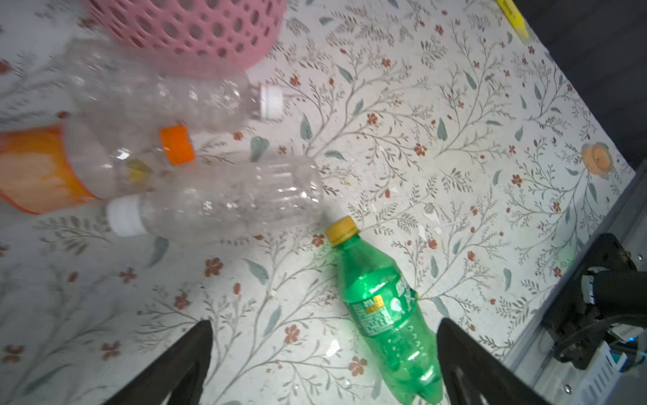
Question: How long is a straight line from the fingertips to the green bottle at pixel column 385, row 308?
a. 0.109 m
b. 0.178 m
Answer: a

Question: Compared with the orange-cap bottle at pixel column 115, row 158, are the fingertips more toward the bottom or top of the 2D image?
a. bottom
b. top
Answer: a

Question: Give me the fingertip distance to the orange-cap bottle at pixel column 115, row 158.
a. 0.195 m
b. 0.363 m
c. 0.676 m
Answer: a

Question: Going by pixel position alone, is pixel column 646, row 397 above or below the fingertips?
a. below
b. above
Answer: a

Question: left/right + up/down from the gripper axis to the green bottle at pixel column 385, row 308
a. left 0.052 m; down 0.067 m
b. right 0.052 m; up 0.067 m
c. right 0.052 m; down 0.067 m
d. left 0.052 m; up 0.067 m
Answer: c

